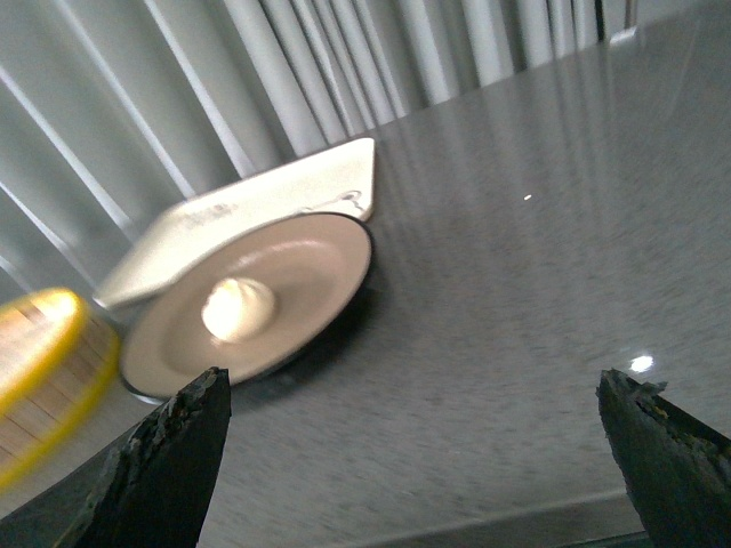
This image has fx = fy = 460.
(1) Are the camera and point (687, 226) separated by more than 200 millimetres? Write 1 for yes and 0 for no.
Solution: 1
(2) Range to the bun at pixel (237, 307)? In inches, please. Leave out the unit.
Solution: 13.6
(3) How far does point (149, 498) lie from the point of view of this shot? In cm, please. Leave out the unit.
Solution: 7.0
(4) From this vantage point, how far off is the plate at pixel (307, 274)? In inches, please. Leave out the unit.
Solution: 15.9
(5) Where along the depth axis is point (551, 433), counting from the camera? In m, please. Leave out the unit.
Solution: 0.231
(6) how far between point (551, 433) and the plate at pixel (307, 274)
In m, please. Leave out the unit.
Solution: 0.242
